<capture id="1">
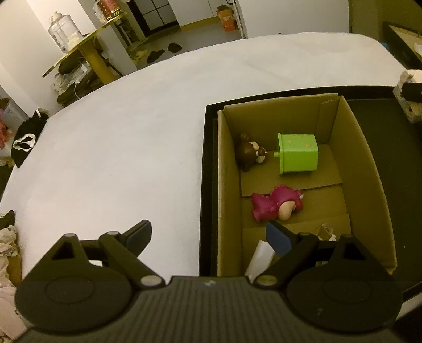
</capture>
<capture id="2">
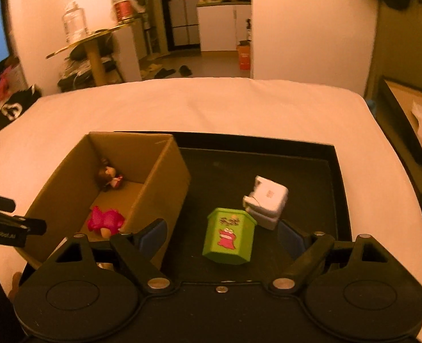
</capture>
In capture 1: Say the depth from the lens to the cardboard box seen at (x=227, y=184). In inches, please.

7.3 inches

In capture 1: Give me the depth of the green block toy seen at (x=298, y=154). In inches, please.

8.2 inches

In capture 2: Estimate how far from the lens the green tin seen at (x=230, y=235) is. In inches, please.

7.8 inches

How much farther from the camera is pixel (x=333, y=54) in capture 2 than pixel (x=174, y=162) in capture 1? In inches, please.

31.1 inches

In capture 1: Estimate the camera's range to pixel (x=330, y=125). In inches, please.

8.6 inches

